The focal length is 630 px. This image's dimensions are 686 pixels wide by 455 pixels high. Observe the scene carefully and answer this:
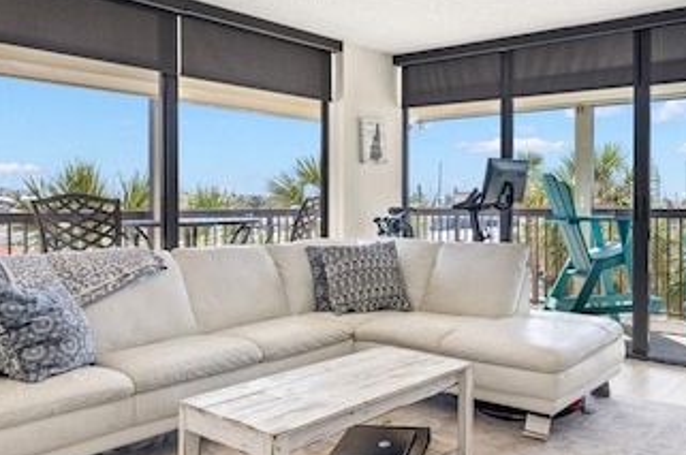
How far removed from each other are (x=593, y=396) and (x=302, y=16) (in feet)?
10.7

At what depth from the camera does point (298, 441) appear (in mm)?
2031

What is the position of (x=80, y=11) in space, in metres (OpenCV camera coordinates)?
(-1.49, -1.28, 3.99)

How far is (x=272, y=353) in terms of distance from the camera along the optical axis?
11.0ft

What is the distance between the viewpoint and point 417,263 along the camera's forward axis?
13.7ft

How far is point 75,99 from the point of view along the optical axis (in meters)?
5.87

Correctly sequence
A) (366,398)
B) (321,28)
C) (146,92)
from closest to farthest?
(366,398)
(321,28)
(146,92)

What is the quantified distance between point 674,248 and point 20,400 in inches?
162

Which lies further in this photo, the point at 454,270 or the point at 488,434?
the point at 454,270

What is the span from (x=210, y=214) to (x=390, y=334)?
270 cm

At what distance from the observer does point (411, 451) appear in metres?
2.53

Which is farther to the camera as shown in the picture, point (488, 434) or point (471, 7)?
point (471, 7)

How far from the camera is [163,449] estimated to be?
3.21 metres

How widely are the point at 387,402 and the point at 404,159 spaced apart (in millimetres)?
3728

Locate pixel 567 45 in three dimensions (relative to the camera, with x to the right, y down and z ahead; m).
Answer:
(1.73, -1.40, 4.53)

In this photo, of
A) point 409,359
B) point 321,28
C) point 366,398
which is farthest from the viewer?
point 321,28

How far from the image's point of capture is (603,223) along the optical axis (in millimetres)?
4597

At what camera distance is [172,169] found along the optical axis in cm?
444

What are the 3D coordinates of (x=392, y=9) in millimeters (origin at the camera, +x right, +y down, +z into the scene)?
(358, -1507, 4271)

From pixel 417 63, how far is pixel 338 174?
1.23 meters

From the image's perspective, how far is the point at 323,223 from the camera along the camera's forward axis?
5445 millimetres

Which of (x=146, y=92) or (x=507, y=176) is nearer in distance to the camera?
(x=507, y=176)

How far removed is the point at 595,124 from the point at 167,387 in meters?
3.50
